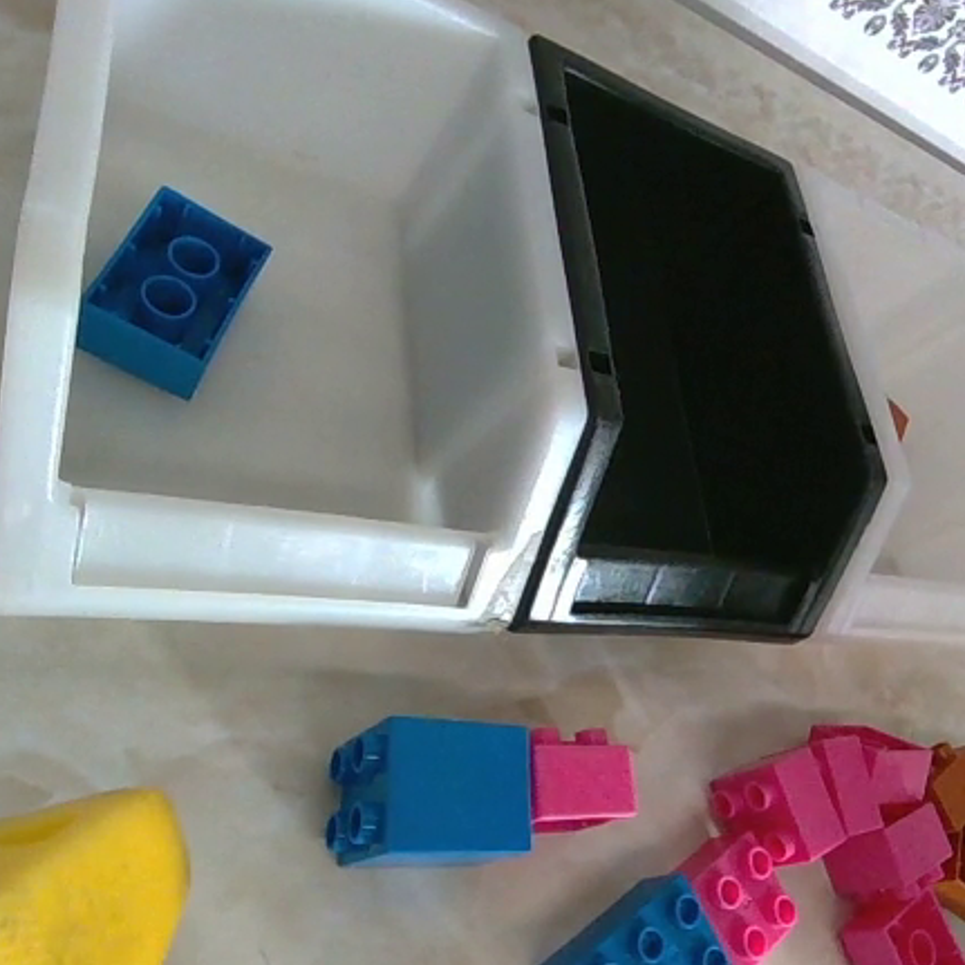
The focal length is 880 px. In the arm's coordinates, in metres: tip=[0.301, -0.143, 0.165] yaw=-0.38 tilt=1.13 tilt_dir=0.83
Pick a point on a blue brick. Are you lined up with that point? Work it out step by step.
Blue brick: at (431, 787)
Going straight down, the gripper lands at: (219, 951)
Gap right in the image ≈ 0.031 m
Gap up in the image ≈ 0.035 m
Image right, in the arm's axes = (cos(yaw), sin(yaw)) = (cos(-0.38), sin(-0.38)) = (0.929, -0.371)
Image up, in the arm's axes = (-sin(yaw), cos(yaw)) = (0.371, 0.929)
Move = gap right × image right + gap up × image up = 0.031 × (0.929, -0.371) + 0.035 × (0.371, 0.929) = (0.042, 0.021) m
New position = tip + move = (0.301, -0.143) + (0.042, 0.021) = (0.343, -0.122) m
Distance to move = √(0.042² + 0.021²) = 0.047 m
Lined up (within 0.02 m)? 0.047 ≥ 0.02, so no
